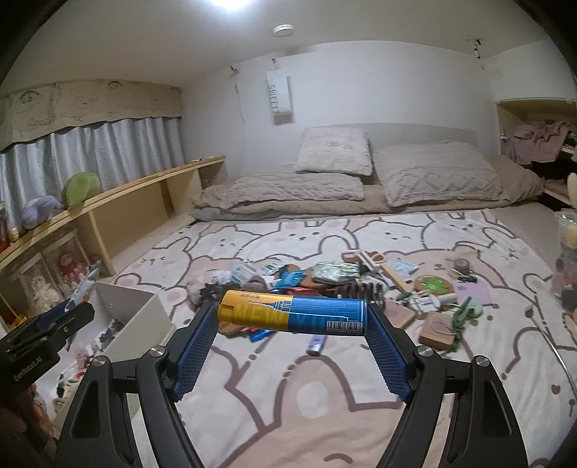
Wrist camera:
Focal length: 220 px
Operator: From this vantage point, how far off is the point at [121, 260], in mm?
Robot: 721 mm
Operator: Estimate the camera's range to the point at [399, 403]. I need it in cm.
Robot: 22 cm
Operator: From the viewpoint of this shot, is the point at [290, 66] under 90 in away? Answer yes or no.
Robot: Yes
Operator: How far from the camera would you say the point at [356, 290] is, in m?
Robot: 0.40 m
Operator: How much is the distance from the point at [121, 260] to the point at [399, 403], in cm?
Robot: 99 cm
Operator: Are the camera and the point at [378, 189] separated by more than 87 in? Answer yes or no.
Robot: No
